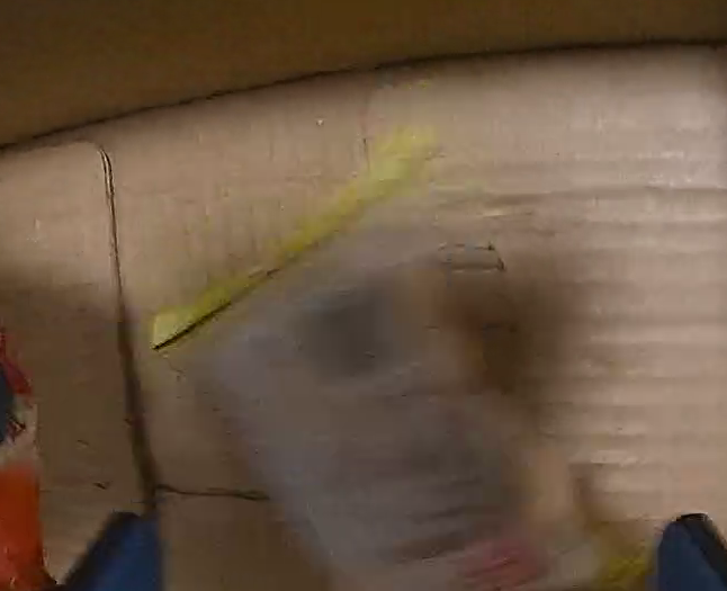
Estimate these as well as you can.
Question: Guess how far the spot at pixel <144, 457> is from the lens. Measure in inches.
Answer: 8.1 inches.

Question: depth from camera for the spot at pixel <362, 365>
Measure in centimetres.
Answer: 15.4 centimetres.

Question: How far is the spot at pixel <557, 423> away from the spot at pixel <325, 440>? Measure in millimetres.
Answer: 56 millimetres.

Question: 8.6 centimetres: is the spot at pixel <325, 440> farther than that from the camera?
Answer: Yes.

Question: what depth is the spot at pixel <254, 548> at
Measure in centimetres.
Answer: 19.8 centimetres.

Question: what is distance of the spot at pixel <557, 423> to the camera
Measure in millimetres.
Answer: 161 millimetres.

